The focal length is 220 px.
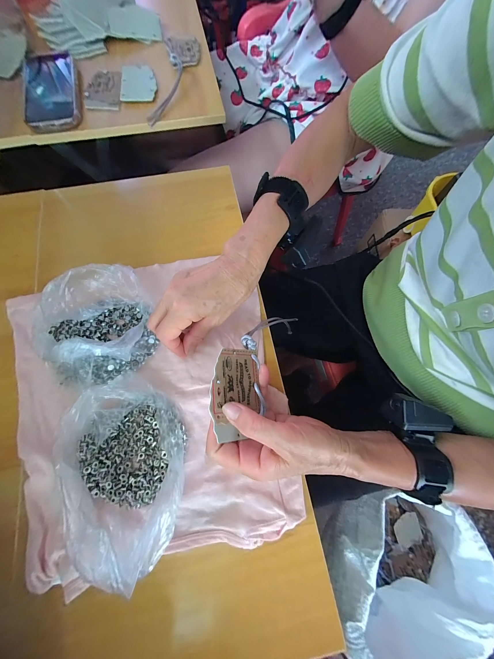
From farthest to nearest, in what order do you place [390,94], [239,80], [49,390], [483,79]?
[239,80], [49,390], [390,94], [483,79]

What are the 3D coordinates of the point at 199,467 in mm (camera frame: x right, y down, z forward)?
(-50, 147, 237)

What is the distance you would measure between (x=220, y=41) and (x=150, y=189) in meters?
0.611

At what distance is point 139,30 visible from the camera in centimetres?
38.6

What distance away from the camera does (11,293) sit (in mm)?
294

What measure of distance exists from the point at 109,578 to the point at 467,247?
400 millimetres

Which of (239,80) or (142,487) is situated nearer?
(142,487)

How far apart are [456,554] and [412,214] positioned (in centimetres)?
73.8

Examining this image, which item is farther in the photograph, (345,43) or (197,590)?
(345,43)

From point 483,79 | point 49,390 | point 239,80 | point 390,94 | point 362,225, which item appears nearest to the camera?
point 483,79

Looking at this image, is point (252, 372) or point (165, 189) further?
point (165, 189)

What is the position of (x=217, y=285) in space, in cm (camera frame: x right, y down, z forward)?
(-2.9, -4.3, 21.9)

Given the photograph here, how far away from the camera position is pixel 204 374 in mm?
267

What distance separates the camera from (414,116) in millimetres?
199

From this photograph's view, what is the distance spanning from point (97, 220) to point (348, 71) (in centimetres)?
51.3

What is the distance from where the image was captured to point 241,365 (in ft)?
0.750

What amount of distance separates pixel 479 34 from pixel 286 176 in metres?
0.151

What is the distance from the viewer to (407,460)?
0.213m

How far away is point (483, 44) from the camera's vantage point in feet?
0.505

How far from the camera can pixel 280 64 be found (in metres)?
0.468

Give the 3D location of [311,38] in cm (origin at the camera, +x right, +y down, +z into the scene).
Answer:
(12.0, -54.5, 41.5)

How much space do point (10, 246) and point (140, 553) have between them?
41.7cm

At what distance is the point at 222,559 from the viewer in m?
0.219
